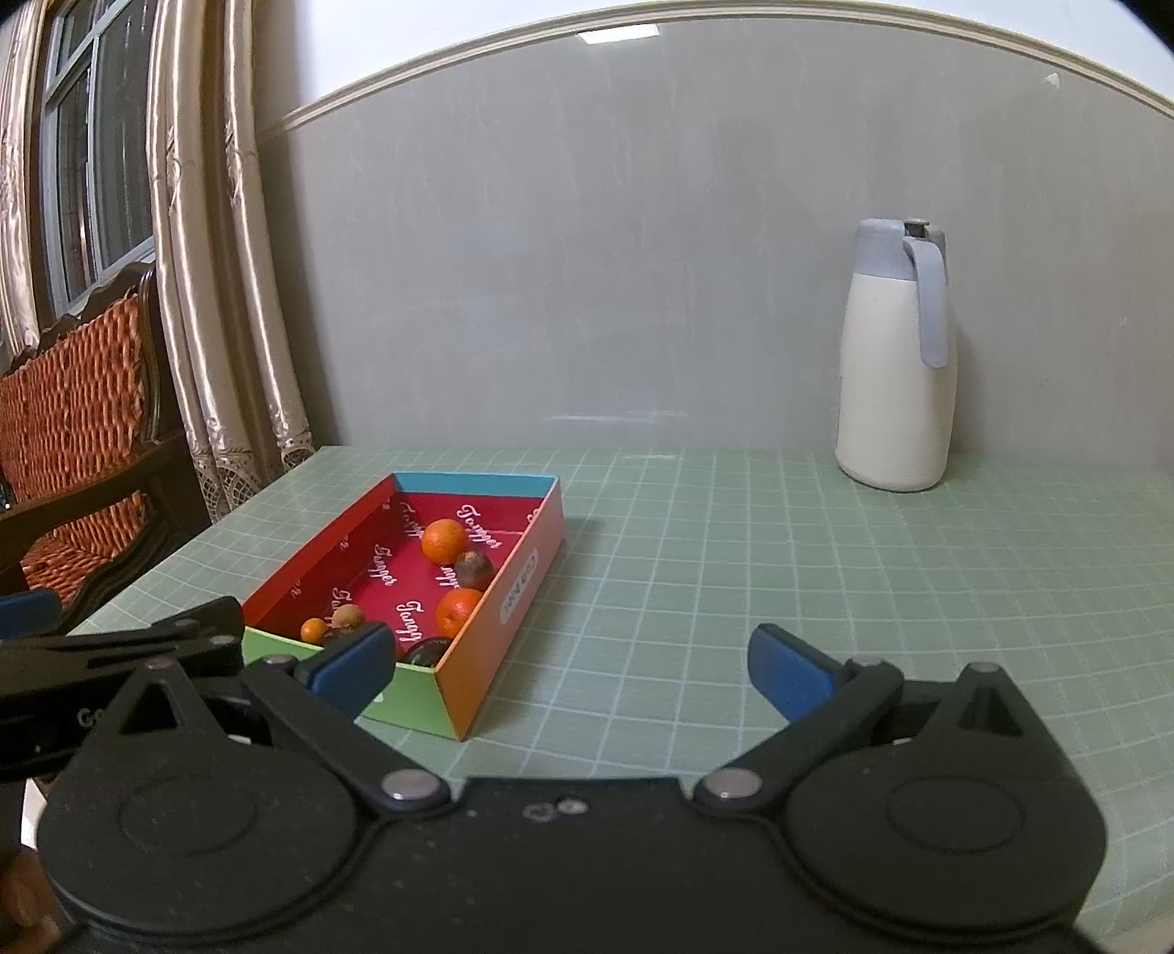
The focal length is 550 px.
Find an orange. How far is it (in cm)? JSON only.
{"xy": [442, 541], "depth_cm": 43.5}
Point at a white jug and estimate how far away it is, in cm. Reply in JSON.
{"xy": [899, 362], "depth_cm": 42.7}
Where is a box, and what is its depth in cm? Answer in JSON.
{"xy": [368, 561], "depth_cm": 45.9}
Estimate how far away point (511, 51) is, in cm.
50.8
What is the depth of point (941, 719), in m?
0.063
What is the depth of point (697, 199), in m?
0.538
